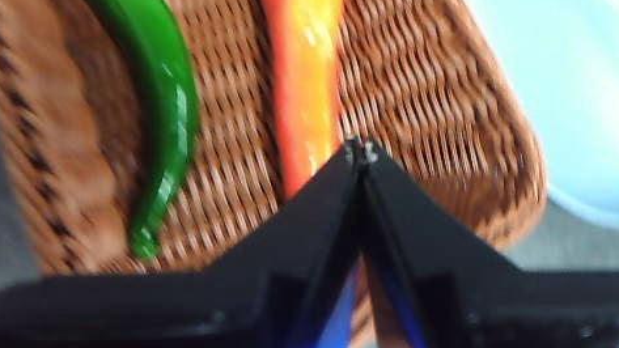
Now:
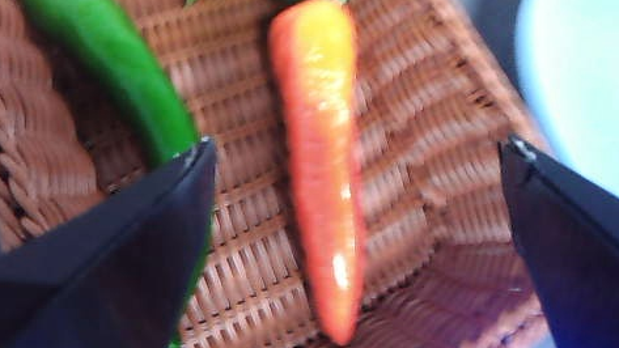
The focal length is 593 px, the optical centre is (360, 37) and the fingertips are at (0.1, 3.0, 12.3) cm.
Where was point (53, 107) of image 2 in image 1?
[45, 15]
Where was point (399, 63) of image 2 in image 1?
[383, 6]
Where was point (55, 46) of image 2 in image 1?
out of view
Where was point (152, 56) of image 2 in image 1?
out of view
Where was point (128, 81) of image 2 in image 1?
out of view
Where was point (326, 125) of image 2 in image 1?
[311, 55]
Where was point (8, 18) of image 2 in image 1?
out of view
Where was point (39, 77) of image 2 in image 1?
out of view
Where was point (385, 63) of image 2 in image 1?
[369, 5]
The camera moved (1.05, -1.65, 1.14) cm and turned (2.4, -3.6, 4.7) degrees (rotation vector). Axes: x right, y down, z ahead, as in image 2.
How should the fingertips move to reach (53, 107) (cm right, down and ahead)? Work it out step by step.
Match in image 1: (45, 15)
Lens distortion: small
Without the rotation = (45, 15) rotated by (-2.4, 3.6, -4.7) degrees = (91, 64)
Shift in y = 64 - 107 = -43 px
Pixels from centre = 64 - 37 = 27 px
Depth = (focal length × move down - pixels from centre × move ahead) / shift = (593 × (-1.65) - 27 × 1.14) / (-43) = (-978.45 - 30.78) / (-43) = -1009.23 / (-43) = 23.5 cm
Right of the camera = (x - centre x) × depth / focal length = (53 - 360) × 23.5 / 593 = -12.2 cm
Down from the camera = (y - centre y) × depth / focal length = (107 - 37) × 23.5 / 593 = 2.8 cm
From the fingertips = (right, down, depth) - fingertips = (-12.2, 2.8, 23.5) - (0.1, 3.0, 12.3) = (-12.3, -0.2, 11.2) cm
Between the fingers? no
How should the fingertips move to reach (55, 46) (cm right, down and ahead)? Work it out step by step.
Match in image 1: out of view, so can't triangulate
Depth ≈ 24.7 cm
Right of the camera = (x - centre x) × depth / focal length = (55 - 360) × 24.7 / 593 = -12.7 cm
Down from the camera = (y - centre y) × depth / focal length = (46 - 37) × 24.7 / 593 = 0.4 cm
From the fingertips = (right, down, depth) - fingertips = (-12.7, 0.4, 24.7) - (0.1, 3.0, 12.3) = (-12.8, -2.6, 12.4) cm
Between the fingers? no
